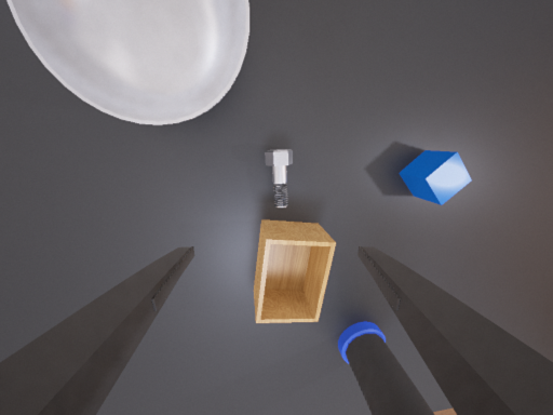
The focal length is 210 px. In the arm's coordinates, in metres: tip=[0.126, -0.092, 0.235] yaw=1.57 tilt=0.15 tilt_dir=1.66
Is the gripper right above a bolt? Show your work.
Bolt: pixel (280, 173)
Spot straight below the gripper: (257, 188)
Error right in the image ≈ 0.028 m
Error up in the image ≈ 0.024 m
Image right, in the arm's axes = (cos(yaw), sin(yaw)) = (cos(1.57), sin(1.57)) = (0.001, 1.000)
Image up, in the arm's axes = (-sin(yaw), cos(yaw)) = (-1.000, 0.001)
Move = error right · image right + error up · image up = 0.028 · (0.001, 1.000) + 0.024 · (-1.000, 0.001) = (-0.024, 0.028) m
Goal = tip + move = (0.126, -0.092) + (-0.024, 0.028) = (0.102, -0.064) m
Length of the move = √((-0.024)² + 0.028²) = 0.037 m
Lined up (within 0.02 m)? 0.037 ≥ 0.02, so no
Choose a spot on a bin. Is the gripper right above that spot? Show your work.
Bin: pixel (291, 271)
Spot straight below the gripper: (257, 188)
Error right in the image ≈ 0.051 m
Error up in the image ≈ -0.139 m
Image right, in the arm's axes = (cos(yaw), sin(yaw)) = (cos(1.57), sin(1.57)) = (0.001, 1.000)
Image up, in the arm's axes = (-sin(yaw), cos(yaw)) = (-1.000, 0.001)
Move = error right · image right + error up · image up = 0.051 · (0.001, 1.000) + (-0.139) · (-1.000, 0.001) = (0.139, 0.051) m
Goal = tip + move = (0.126, -0.092) + (0.139, 0.051) = (0.265, -0.041) m
Length of the move = √(0.139² + 0.051²) = 0.148 m
Lined up (within 0.02 m)? 0.148 ≥ 0.02, so no
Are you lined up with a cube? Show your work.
Cube: pixel (435, 175)
Spot straight below the gripper: (257, 188)
Error right in the image ≈ 0.230 m
Error up in the image ≈ 0.021 m
Image right, in the arm's axes = (cos(yaw), sin(yaw)) = (cos(1.57), sin(1.57)) = (0.001, 1.000)
Image up, in the arm's axes = (-sin(yaw), cos(yaw)) = (-1.000, 0.001)
Move = error right · image right + error up · image up = 0.230 · (0.001, 1.000) + 0.021 · (-1.000, 0.001) = (-0.021, 0.230) m
Goal = tip + move = (0.126, -0.092) + (-0.021, 0.230) = (0.105, 0.138) m
Length of the move = √((-0.021)² + 0.230²) = 0.231 m
Lined up (within 0.02 m)? 0.231 ≥ 0.02, so no
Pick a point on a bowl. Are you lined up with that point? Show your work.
Bowl: pixel (139, 52)
Spot straight below the gripper: (257, 188)
Error right in the image ≈ -0.123 m
Error up in the image ≈ 0.154 m
Image right, in the arm's axes = (cos(yaw), sin(yaw)) = (cos(1.57), sin(1.57)) = (0.001, 1.000)
Image up, in the arm's axes = (-sin(yaw), cos(yaw)) = (-1.000, 0.001)
Move = error right · image right + error up · image up = -0.123 · (0.001, 1.000) + 0.154 · (-1.000, 0.001) = (-0.154, -0.123) m
Goal = tip + move = (0.126, -0.092) + (-0.154, -0.123) = (-0.028, -0.215) m
Length of the move = √((-0.154)² + (-0.123)²) = 0.197 m
Lined up (within 0.02 m)? 0.197 ≥ 0.02, so no
